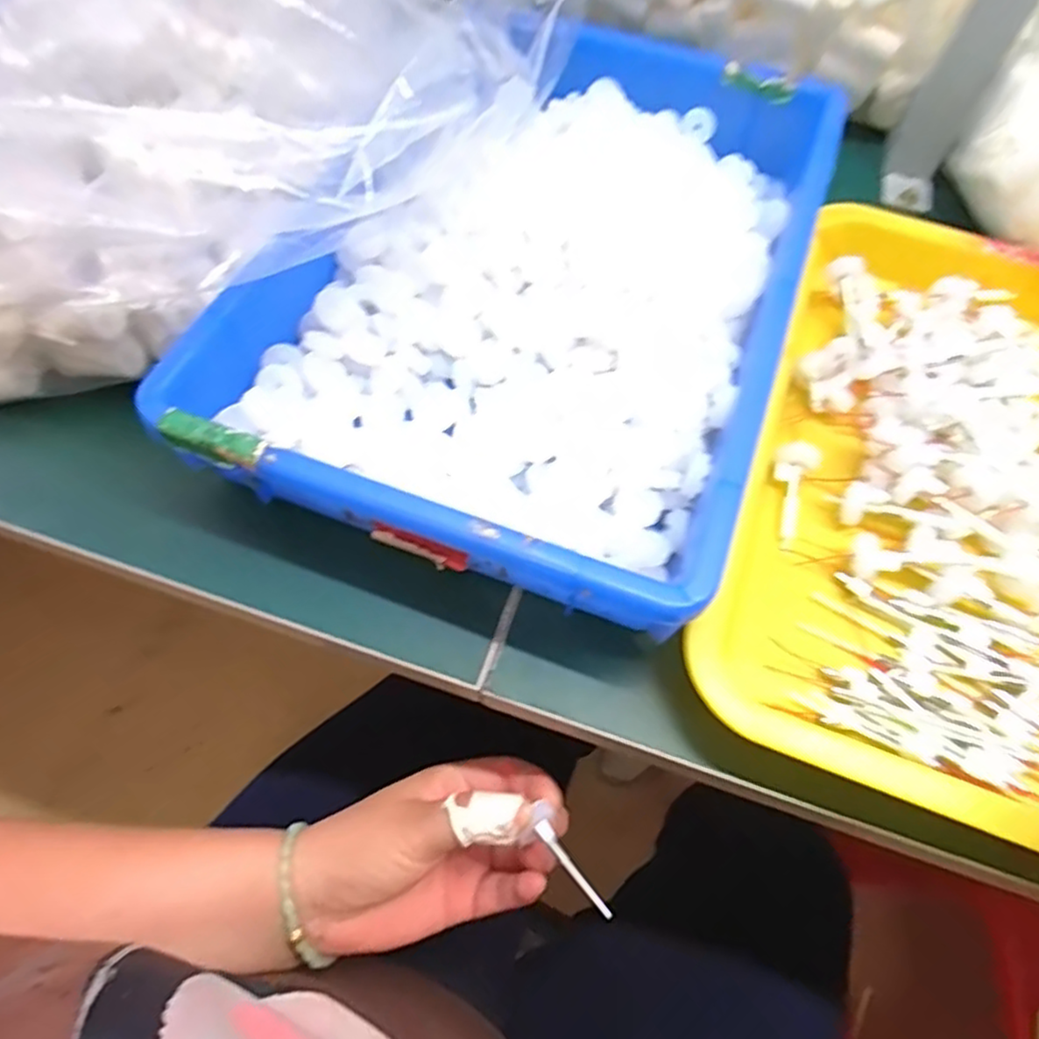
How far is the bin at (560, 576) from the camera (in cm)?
36.1
